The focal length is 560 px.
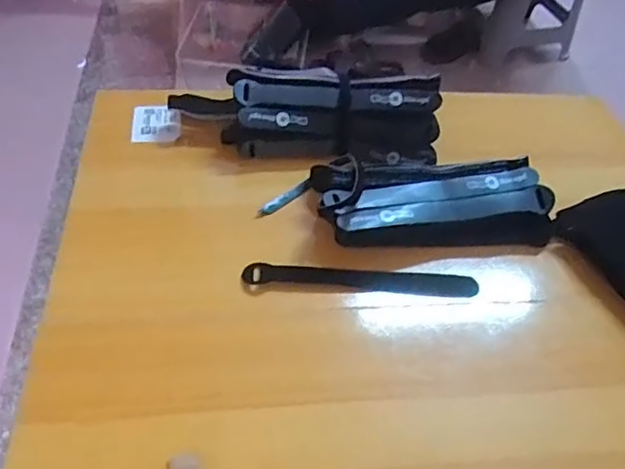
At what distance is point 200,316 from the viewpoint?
437mm

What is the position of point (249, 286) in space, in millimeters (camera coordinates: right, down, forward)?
(-52, 43, 460)

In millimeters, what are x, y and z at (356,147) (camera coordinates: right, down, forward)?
(44, -87, 561)

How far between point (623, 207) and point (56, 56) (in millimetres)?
2073

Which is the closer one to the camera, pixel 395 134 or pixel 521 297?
pixel 521 297

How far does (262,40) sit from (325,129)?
3.118 ft

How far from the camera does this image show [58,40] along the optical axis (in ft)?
6.784

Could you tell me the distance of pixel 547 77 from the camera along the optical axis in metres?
1.731

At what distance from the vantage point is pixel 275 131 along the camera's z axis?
1.789 ft

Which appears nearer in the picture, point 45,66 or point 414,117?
point 414,117

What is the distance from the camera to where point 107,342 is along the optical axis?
16.00 inches

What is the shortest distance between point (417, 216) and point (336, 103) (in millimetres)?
144

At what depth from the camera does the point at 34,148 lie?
2045 mm

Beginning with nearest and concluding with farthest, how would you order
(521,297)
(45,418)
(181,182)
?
(45,418)
(521,297)
(181,182)

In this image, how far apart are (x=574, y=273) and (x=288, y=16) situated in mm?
1055

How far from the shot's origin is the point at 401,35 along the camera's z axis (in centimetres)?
162.3

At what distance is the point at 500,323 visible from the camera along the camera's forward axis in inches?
18.06

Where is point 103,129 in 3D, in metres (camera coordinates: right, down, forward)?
(-0.213, -0.107, 0.568)

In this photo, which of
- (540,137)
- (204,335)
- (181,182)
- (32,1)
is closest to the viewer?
(204,335)

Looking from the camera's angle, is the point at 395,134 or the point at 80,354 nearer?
the point at 80,354

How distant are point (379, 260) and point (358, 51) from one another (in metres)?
1.220

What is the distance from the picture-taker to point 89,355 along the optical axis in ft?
1.303

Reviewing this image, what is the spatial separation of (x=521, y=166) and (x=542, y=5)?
150.0cm
